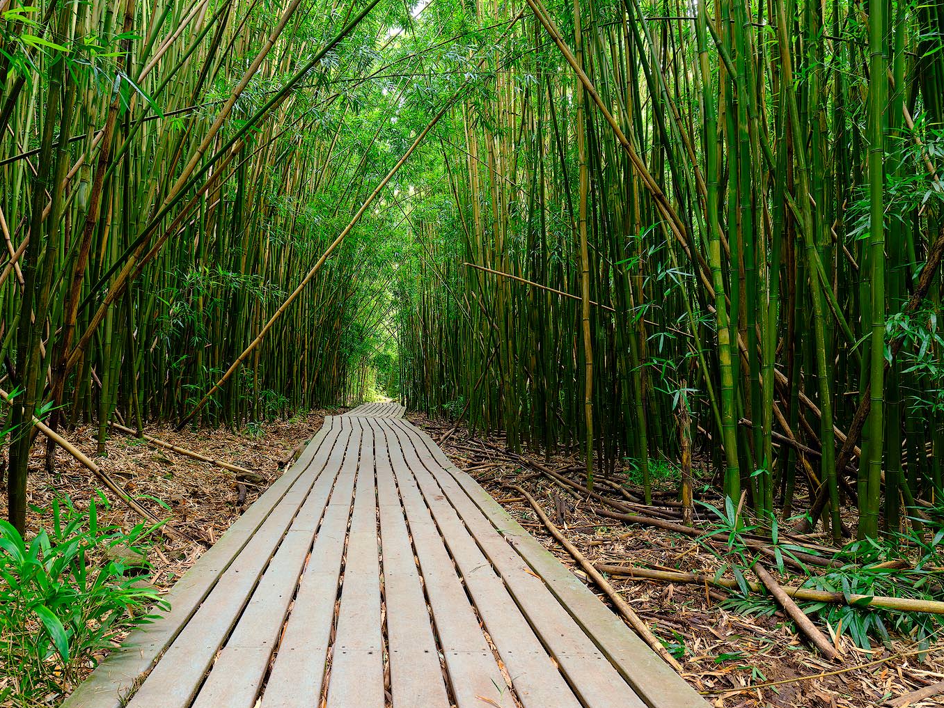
As seen in the photo, which lies farther from the camera: the broken bamboo pole at (x=604, y=586) or the dry bamboo debris at (x=72, y=451)? the dry bamboo debris
Say the depth of the point at (x=741, y=216). Round it. 3.0 meters
How far off is the point at (x=849, y=166) from whoever took this picture? Round it. 3.1 meters
How far does the camera sit from the point at (x=717, y=29)? Round it. 2.9 meters
Please estimate how far the dry bamboo debris at (x=72, y=451) lies from the broken bamboo pole at (x=604, y=586). Round it. 2.2 meters
Give me the direct distance from the point at (x=717, y=29) to the point at (x=741, y=216). Round it. 0.7 meters
